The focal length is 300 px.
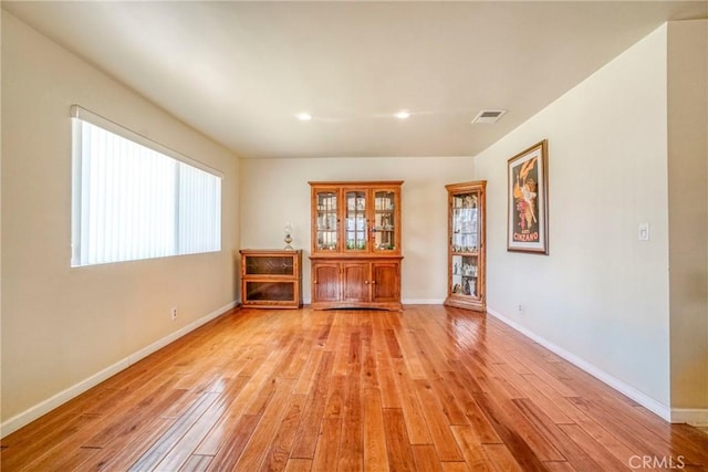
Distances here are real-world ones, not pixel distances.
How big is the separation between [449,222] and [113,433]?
14.8 ft

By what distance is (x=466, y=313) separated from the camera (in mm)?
4434

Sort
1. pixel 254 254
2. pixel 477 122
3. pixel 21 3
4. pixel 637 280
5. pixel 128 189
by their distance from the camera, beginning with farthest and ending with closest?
pixel 254 254 → pixel 477 122 → pixel 128 189 → pixel 637 280 → pixel 21 3

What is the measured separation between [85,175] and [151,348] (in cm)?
166

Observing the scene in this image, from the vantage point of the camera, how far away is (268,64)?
7.43 feet

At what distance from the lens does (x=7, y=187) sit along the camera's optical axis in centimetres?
175

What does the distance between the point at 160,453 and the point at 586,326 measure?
3126 millimetres

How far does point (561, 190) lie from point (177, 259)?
3990mm

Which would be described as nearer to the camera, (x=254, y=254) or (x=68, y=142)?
(x=68, y=142)

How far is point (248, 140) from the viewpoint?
13.5ft

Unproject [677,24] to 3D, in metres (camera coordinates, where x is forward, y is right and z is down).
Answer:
(1.87, 1.98, -1.30)

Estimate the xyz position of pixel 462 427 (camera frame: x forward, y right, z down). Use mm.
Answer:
(1799, 644, 1130)

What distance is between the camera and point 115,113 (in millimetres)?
2506

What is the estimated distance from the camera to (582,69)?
2354 mm

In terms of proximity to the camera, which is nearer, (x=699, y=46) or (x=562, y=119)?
(x=699, y=46)

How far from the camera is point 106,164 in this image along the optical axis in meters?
2.45

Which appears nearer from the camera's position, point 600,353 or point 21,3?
point 21,3

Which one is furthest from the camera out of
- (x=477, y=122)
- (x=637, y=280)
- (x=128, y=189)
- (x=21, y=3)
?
(x=477, y=122)

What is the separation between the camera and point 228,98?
2824mm

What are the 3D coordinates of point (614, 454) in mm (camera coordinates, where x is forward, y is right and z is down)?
(1586, 1357, 1141)

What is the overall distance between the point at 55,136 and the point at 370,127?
2.74m

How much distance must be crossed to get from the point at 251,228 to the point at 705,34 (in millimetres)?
5169

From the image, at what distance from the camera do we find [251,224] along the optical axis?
201 inches
